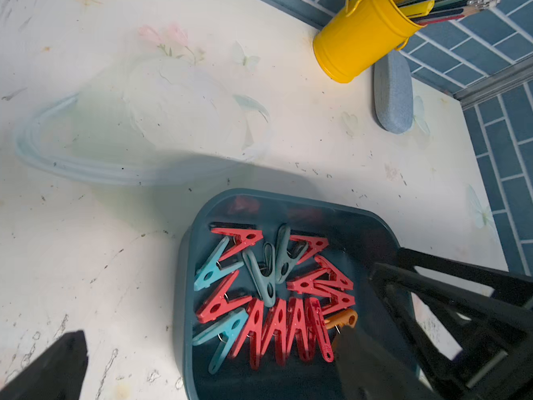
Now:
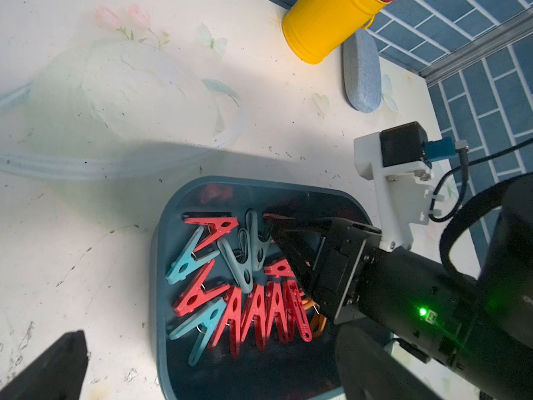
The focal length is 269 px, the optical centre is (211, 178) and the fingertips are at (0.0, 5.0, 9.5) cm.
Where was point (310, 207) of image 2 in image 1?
[335, 225]
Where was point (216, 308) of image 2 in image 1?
[238, 319]
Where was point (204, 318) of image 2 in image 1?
[226, 327]
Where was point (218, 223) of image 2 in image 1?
[243, 234]
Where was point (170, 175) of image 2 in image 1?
[200, 184]
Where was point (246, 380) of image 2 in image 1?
[264, 394]
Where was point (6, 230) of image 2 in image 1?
[49, 227]
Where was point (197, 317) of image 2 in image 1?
[219, 326]
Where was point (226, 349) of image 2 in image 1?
[246, 361]
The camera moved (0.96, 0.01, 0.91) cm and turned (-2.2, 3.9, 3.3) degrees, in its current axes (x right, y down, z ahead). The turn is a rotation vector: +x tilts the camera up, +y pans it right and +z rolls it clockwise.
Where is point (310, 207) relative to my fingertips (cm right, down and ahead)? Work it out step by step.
Match in image 1: (335, 225)
Lens distortion: small
With the camera's turn undone = (335, 225) rotated by (2.2, -3.9, -3.3) degrees = (315, 207)
Disparity in x = 315 - 310 = 5 px, too small to triangulate
Depth by eye ≈ 29.0 cm
Right of the camera ≈ 10.6 cm
Down from the camera ≈ 2.9 cm
Offset = (right, down, depth) - fingertips = (10.6, 2.9, 29.0) - (0.0, 5.0, 9.5) = (10.6, -2.1, 19.5) cm
Between the fingers? no
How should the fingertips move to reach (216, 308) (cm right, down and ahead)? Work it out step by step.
Match in image 1: (238, 319)
Lens distortion: small, but non-square pixels can throw off triangulation
Depth by eye ≈ 24.4 cm
Right of the camera ≈ 0.5 cm
Down from the camera ≈ 11.0 cm
Offset = (right, down, depth) - fingertips = (0.5, 11.0, 24.4) - (0.0, 5.0, 9.5) = (0.5, 6.0, 14.9) cm
Between the fingers? no
